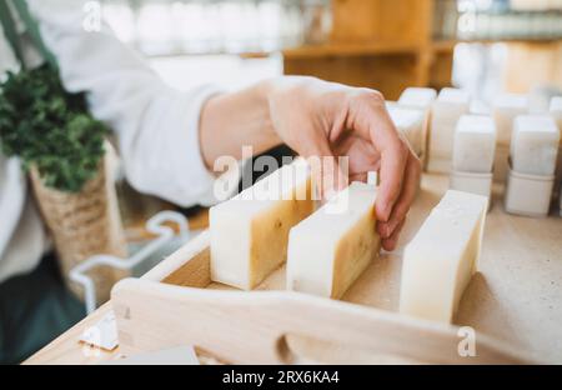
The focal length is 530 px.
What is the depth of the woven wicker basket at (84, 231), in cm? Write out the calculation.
Endpoints: (31, 166), (102, 303)
True size ≈ 29.8 cm
Apparent size = √((102 − 31)² + (303 − 166)²) = 154 px
Depth = focal length × true size / apparent size = 530 × 29.8 / 154 = 102.6 cm
